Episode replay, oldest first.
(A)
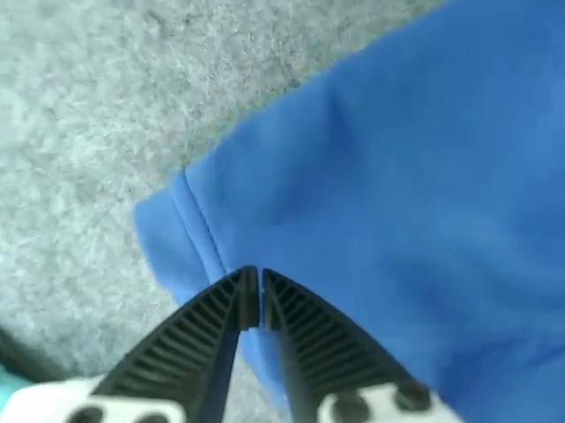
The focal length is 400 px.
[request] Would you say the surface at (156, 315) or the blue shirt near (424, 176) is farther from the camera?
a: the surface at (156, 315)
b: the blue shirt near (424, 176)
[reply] a: the surface at (156, 315)
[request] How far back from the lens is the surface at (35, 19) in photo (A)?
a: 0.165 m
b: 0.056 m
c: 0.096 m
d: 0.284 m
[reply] a: 0.165 m
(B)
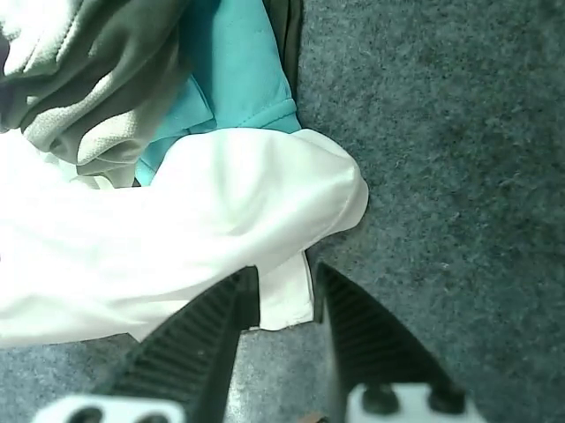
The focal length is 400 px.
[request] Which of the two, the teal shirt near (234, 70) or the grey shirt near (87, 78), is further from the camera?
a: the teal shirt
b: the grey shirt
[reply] a: the teal shirt
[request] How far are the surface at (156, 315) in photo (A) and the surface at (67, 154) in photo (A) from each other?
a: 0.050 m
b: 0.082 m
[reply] b: 0.082 m
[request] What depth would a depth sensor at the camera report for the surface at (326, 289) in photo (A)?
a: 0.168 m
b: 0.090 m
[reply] a: 0.168 m
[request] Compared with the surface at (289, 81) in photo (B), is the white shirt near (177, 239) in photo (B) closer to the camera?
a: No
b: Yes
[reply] b: Yes
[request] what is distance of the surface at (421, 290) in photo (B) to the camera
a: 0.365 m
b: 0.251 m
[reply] b: 0.251 m
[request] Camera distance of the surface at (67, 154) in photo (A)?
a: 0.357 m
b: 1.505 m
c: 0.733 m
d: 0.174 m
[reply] d: 0.174 m
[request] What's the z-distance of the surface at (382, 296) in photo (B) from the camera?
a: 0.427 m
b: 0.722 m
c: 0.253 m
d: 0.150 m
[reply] c: 0.253 m
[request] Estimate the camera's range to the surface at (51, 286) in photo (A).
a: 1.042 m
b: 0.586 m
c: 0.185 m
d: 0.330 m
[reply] c: 0.185 m
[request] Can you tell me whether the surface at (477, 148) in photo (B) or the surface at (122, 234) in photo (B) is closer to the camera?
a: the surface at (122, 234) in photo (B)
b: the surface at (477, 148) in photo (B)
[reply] a: the surface at (122, 234) in photo (B)
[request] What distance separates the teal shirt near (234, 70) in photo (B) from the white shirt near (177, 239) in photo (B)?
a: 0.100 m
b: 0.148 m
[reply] a: 0.100 m
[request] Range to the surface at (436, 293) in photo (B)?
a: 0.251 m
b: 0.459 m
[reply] a: 0.251 m
